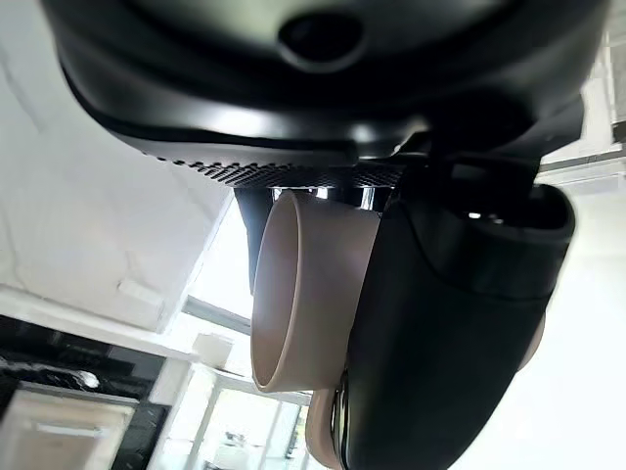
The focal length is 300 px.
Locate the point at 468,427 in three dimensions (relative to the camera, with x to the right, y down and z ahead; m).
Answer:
(0.038, 0.049, 0.080)

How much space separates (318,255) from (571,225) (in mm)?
64

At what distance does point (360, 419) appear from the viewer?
8.6 cm

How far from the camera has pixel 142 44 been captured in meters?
0.043

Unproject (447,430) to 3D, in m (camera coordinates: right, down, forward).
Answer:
(0.033, 0.050, 0.081)

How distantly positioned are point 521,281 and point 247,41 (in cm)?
6.7

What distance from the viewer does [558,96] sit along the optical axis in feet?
0.161

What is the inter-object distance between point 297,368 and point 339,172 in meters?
0.063

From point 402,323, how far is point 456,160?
3.9cm

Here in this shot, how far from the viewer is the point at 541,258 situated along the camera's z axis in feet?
0.198

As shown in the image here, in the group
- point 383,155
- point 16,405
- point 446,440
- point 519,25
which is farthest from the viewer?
point 16,405

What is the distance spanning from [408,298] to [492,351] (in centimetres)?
2.4

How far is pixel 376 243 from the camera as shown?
0.078 metres

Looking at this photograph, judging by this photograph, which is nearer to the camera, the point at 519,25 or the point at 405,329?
the point at 519,25

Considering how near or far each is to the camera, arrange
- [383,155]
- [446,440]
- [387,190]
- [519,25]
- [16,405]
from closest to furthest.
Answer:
[519,25]
[383,155]
[446,440]
[387,190]
[16,405]

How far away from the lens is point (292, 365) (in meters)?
0.095

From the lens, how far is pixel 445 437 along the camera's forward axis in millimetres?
82

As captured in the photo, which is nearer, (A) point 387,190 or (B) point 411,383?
(B) point 411,383

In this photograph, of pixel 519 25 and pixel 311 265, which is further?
pixel 311 265

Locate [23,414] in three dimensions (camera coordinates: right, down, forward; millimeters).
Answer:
(-920, 509, 875)

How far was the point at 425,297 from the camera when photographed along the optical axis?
0.067m

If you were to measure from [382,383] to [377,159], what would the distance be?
0.057 meters

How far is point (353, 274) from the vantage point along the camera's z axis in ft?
0.327
